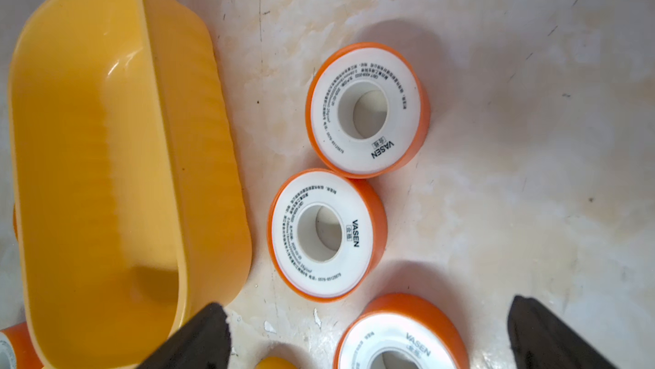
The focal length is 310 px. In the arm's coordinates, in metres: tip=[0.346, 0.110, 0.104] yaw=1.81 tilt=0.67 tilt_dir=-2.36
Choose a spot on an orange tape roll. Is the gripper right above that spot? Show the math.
Orange tape roll: pixel (10, 361)
Going straight down, the gripper lands at: (432, 252)
Error right in the image ≈ -0.407 m
Error up in the image ≈ -0.130 m
Image right, in the arm's axes = (cos(yaw), sin(yaw)) = (cos(1.81), sin(1.81)) = (-0.237, 0.972)
Image up, in the arm's axes = (-sin(yaw), cos(yaw)) = (-0.972, -0.237)
Move = error right · image right + error up · image up = -0.407 · (-0.237, 0.972) + (-0.130) · (-0.972, -0.237) = (0.223, -0.365) m
New position = tip + move = (0.346, 0.110) + (0.223, -0.365) = (0.569, -0.255) m
Distance to move = √(0.223² + (-0.365)²) = 0.428 m
Lined up (within 0.02 m)? 0.428 ≥ 0.02, so no
